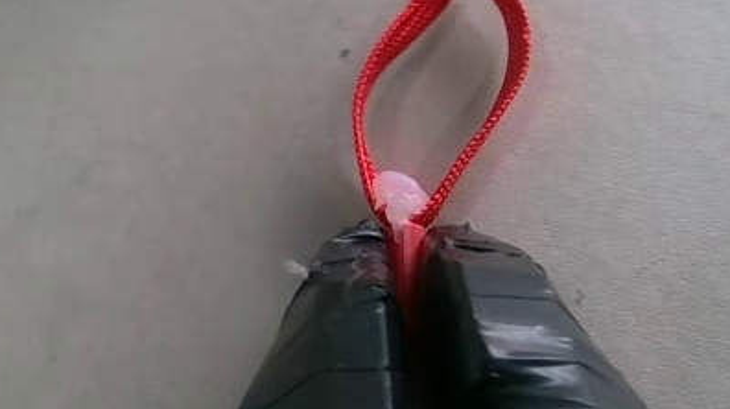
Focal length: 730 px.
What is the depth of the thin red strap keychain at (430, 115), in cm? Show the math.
Real size ~ 2.2 cm
Edges: (360, 80), (483, 142)
Size in the image = sqrt((483 - 360)**2 + (142 - 80)**2) = 138 px
Depth = focal length * real size / size in the image = 730 * 2.2 / 138 = 11.6 cm
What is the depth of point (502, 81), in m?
0.12
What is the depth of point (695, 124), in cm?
11.1
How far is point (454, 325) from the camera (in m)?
0.07
